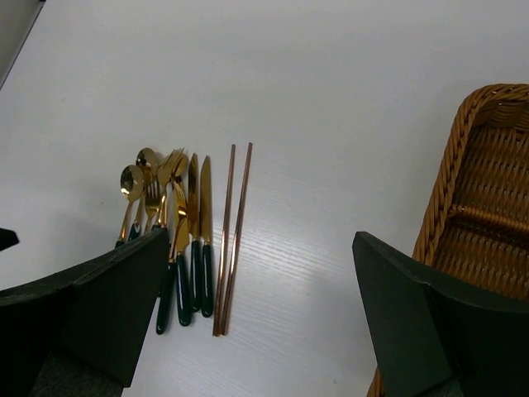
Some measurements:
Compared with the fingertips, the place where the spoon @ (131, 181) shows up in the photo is higher.
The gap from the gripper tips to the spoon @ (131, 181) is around 13 inches.
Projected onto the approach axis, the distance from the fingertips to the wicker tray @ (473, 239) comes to 3 inches.
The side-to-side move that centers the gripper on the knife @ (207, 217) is 3 inches left.
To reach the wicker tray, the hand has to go right.
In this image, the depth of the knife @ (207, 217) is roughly 16 inches.
